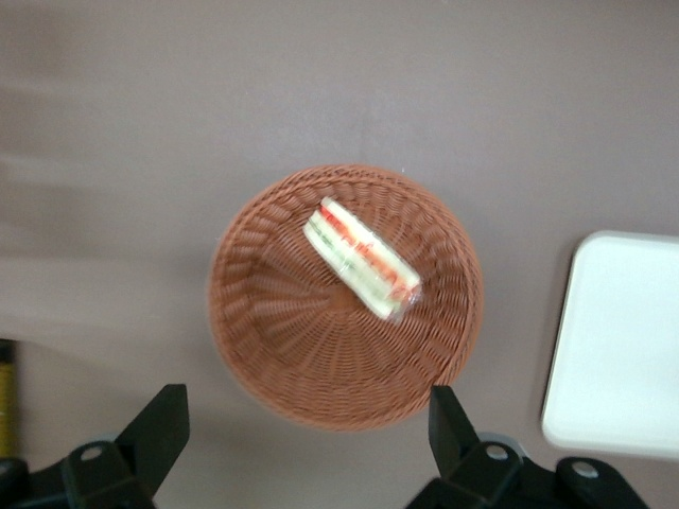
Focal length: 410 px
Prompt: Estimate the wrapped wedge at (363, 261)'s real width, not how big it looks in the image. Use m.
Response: 0.052m

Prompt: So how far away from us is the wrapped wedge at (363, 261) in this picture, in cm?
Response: 38.5cm

